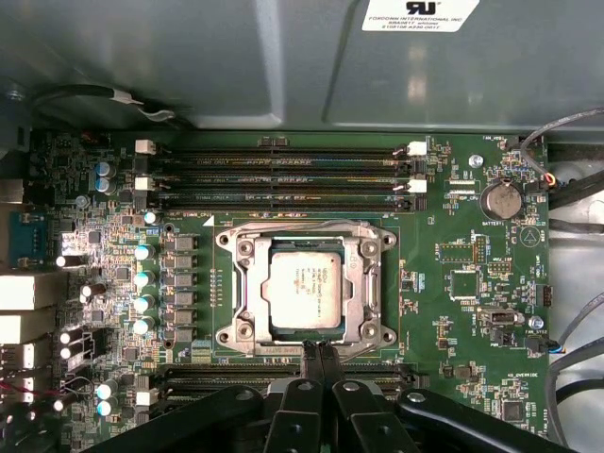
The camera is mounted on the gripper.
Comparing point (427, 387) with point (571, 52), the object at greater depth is point (427, 387).
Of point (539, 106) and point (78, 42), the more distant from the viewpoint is point (539, 106).
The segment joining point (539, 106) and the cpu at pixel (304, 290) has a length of 6.0 inches.
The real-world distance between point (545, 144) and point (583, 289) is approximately 3.8 inches.
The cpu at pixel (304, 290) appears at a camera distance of 8.3 inches.
